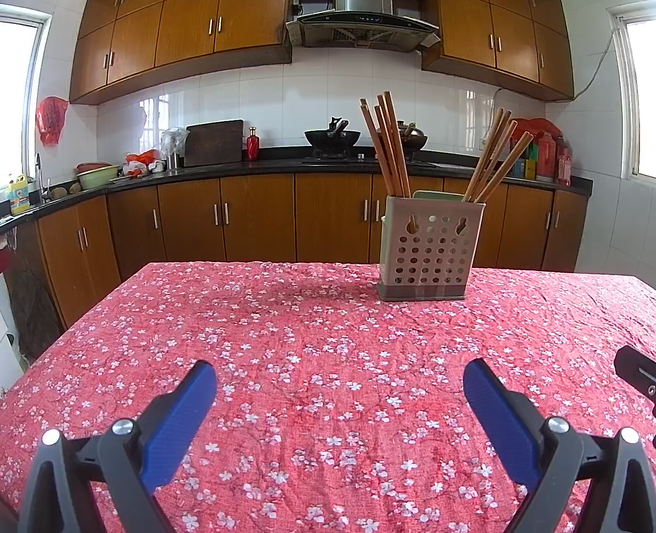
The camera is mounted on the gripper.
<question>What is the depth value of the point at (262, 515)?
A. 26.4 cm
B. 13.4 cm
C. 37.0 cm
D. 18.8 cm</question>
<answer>B</answer>
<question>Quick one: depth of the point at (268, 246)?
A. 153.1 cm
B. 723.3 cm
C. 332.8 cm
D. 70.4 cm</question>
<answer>A</answer>
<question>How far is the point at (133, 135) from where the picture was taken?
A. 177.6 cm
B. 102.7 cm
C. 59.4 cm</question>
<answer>A</answer>
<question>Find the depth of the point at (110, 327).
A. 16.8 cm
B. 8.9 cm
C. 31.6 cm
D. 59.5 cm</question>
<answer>C</answer>
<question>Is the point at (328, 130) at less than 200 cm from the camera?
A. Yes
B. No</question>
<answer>A</answer>
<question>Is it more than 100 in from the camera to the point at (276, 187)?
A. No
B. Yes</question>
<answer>A</answer>
